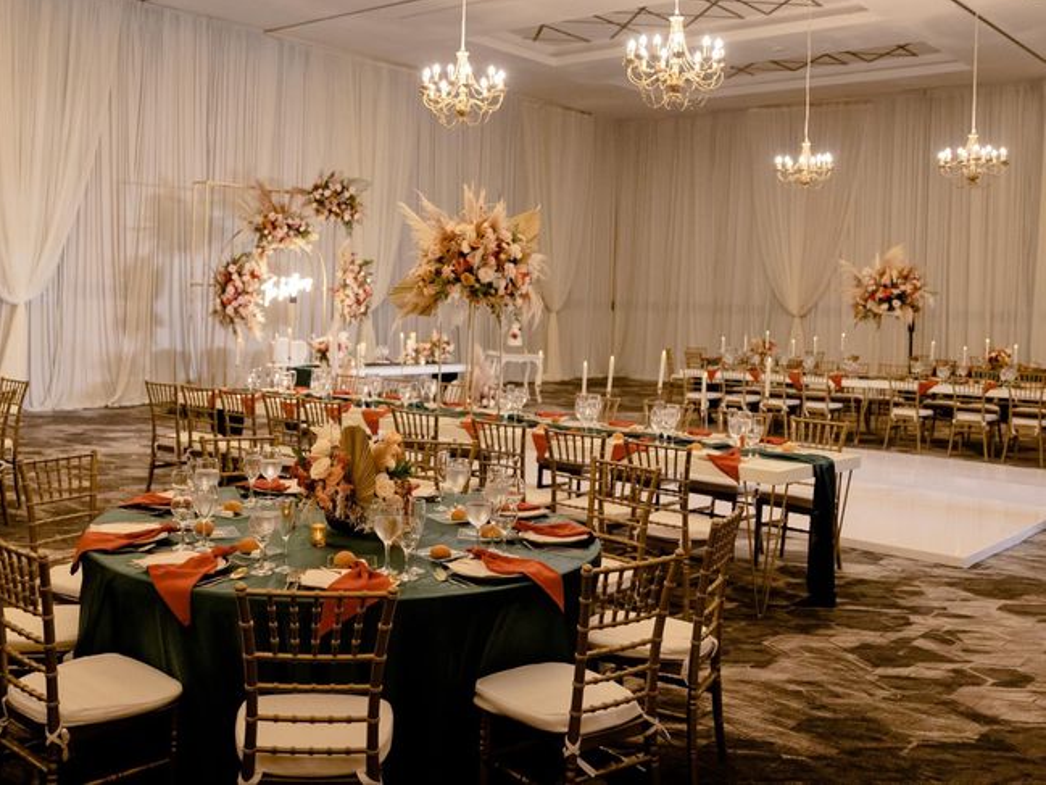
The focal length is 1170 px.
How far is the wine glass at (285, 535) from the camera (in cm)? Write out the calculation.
Edges: (290, 497), (279, 571)
True span: about 24.2 cm
Apparent span = sqrt((290 - 279)^2 + (571 - 497)^2) = 75 px
Distance = focal length * true span / apparent span = 1170 * 24.2 / 75 = 377.5 cm
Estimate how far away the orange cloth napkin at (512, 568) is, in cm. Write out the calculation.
Edges: (472, 548), (565, 598)
True span: about 31.6 cm
Apparent span = sqrt((565 - 472)^2 + (598 - 548)^2) = 106 px
Distance = focal length * true span / apparent span = 1170 * 31.6 / 106 = 348.8 cm
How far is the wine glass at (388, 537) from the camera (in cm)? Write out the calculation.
Edges: (387, 502), (387, 573)
True span: about 20.5 cm
Apparent span = 573 - 502 = 71 px
Distance = focal length * true span / apparent span = 1170 * 20.5 / 71 = 337.8 cm
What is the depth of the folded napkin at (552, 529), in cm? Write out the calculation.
Edges: (514, 529), (589, 529)
True span: about 26.0 cm
Apparent span = 589 - 514 = 75 px
Distance = focal length * true span / apparent span = 1170 * 26.0 / 75 = 405.6 cm
